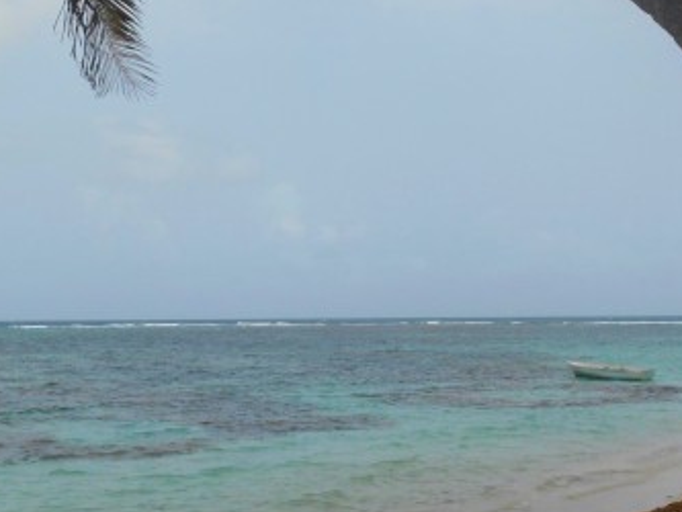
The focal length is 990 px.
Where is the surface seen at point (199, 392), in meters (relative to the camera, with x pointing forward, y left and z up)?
(28.03, 4.01, -3.87)

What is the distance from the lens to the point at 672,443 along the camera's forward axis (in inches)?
673

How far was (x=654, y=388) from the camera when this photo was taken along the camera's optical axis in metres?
29.9

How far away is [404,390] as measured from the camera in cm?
2877

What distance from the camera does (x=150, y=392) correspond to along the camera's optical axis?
92.5ft

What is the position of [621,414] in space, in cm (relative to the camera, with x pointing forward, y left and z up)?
(2153, -612, -347)

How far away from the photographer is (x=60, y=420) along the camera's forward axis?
20703mm

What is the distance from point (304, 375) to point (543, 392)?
34.5 ft

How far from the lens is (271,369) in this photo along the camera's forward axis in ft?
129

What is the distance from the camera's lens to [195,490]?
484 inches

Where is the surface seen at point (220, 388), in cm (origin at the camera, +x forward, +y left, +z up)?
(2956, 361, -395)

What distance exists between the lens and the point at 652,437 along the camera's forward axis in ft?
58.5

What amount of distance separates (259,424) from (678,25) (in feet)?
57.3

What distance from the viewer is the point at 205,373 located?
36.2 meters
